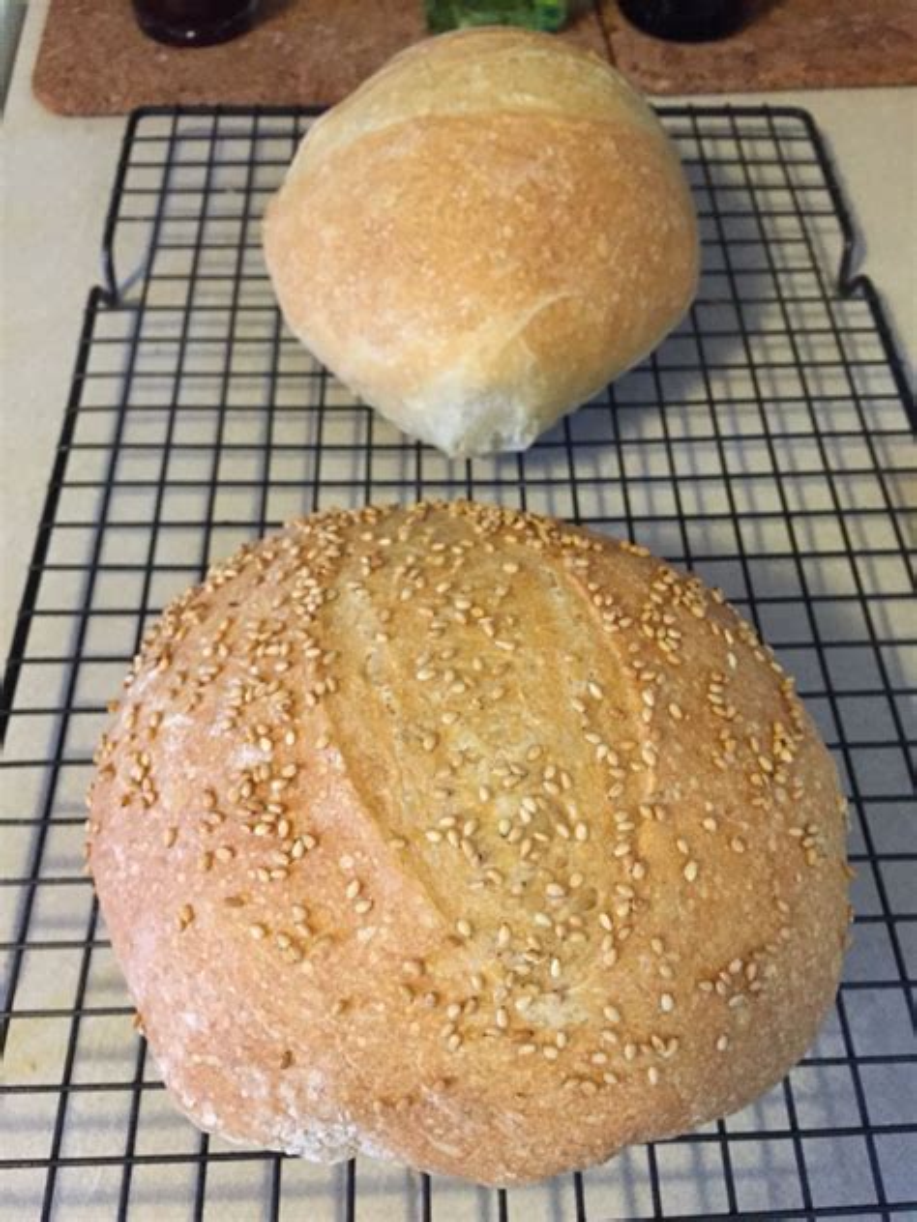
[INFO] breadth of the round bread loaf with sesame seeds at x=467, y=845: 19.0cm.
